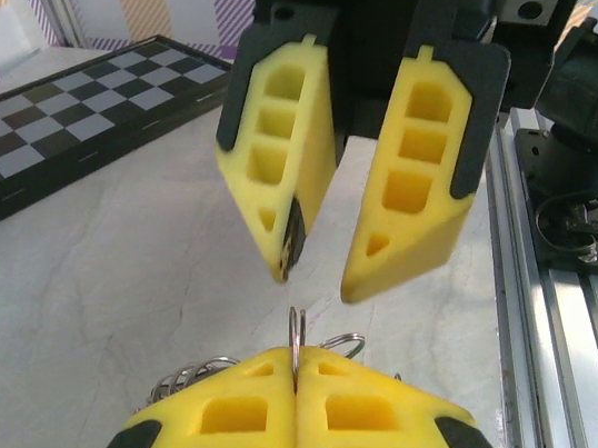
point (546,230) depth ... 0.376 m.
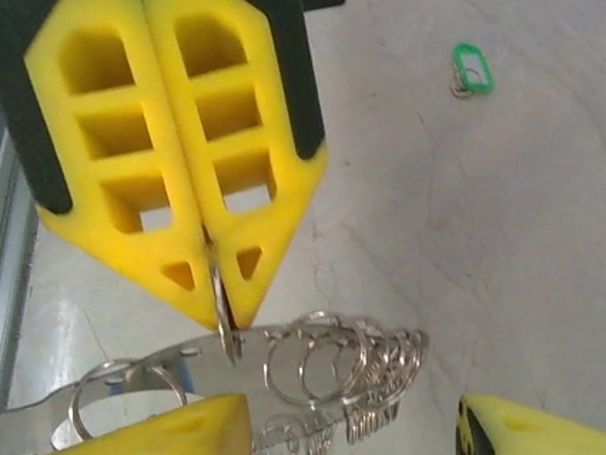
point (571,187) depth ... 0.339 m.
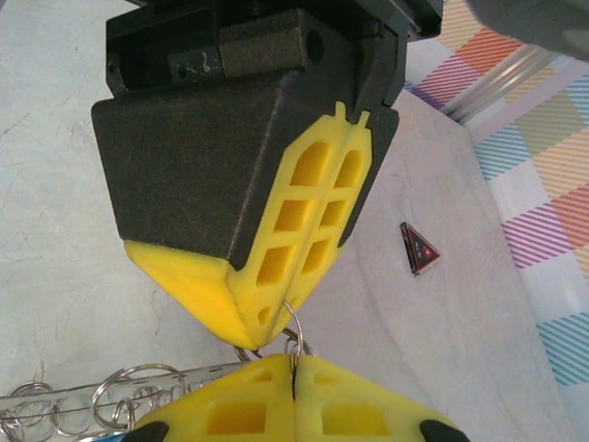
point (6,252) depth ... 0.235 m.
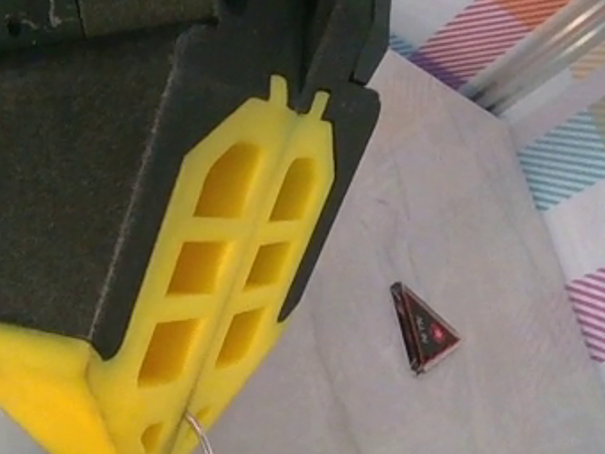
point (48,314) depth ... 0.076 m.
